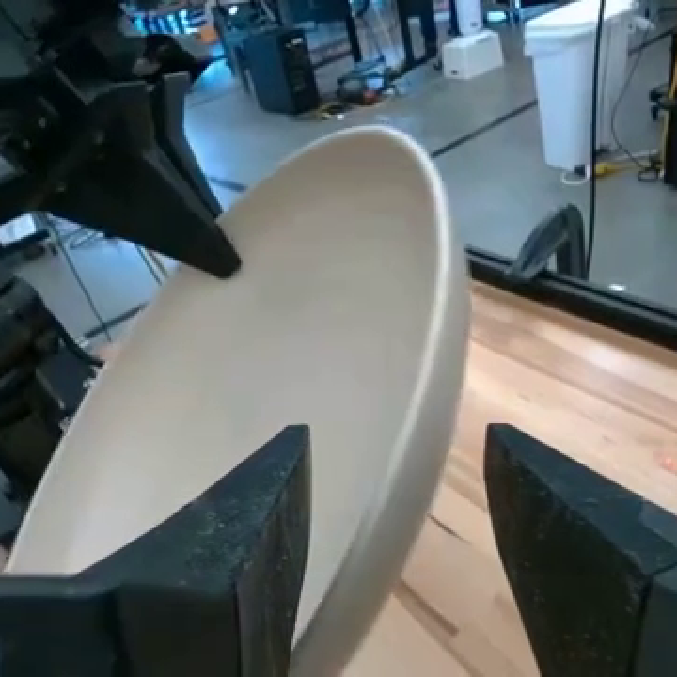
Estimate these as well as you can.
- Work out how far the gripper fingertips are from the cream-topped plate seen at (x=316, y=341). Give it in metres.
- 0.086 metres
